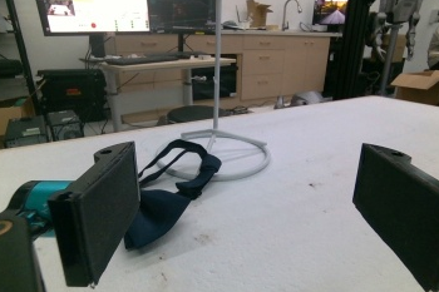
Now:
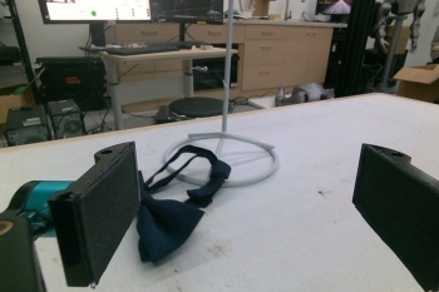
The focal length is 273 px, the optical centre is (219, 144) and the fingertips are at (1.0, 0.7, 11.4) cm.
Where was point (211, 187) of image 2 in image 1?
[200, 179]
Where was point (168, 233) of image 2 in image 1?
[154, 222]
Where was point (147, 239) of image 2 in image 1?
[133, 228]
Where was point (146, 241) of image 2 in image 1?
[131, 230]
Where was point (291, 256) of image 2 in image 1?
[279, 243]
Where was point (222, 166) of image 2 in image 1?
[212, 159]
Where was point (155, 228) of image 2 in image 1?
[142, 217]
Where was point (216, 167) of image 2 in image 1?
[206, 160]
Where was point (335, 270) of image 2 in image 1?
[323, 256]
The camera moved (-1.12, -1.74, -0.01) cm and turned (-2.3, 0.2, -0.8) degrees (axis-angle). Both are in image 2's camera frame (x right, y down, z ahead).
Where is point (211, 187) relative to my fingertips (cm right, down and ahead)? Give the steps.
Match in image 1: (200, 179)
Lens distortion: small
Corrected for the turn = (200, 179) rotated by (2.3, -0.2, 0.8) degrees = (199, 168)
Disparity in y = 168 - 187 = -19 px
Pixels from centre = 168 - 144 = 24 px
Depth = (focal length · move down - pixels from centre · move ahead) / disparity = (273 · (-1.74) - 24 · (-0.01)) / (-19) = (-475.02 - (-0.24)) / (-19) = -474.78 / (-19) = 25.0 cm
Right of the camera = (x - centre x) · depth / focal length = (211 - 219) · 25.0 / 273 = -0.7 cm
Down from the camera = (y - centre y) · depth / focal length = (187 - 144) · 25.0 / 273 = 3.9 cm
Offset = (right, down, depth) - fingertips = (-0.7, 3.9, 25.0) - (1.0, 0.7, 11.4) = (-1.7, 3.2, 13.6) cm
Between the fingers? no
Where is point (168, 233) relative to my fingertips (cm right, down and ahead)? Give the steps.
Match in image 1: (154, 222)
Lens distortion: small
Corrected for the turn = (154, 222) rotated by (2.3, -0.2, 0.8) degrees = (153, 209)
Disparity in y = 209 - 233 = -24 px
Pixels from centre = 209 - 144 = 65 px
Depth = (focal length · move down - pixels from centre · move ahead) / disparity = (273 · (-1.74) - 65 · (-0.01)) / (-24) = (-475.02 - (-0.65)) / (-24) = -474.37 / (-24) = 19.8 cm
Right of the camera = (x - centre x) · depth / focal length = (168 - 219) · 19.8 / 273 = -3.7 cm
Down from the camera = (y - centre y) · depth / focal length = (233 - 144) · 19.8 / 273 = 6.5 cm
Offset = (right, down, depth) - fingertips = (-3.7, 6.5, 19.8) - (1.0, 0.7, 11.4) = (-4.7, 5.8, 8.4) cm
Between the fingers? no
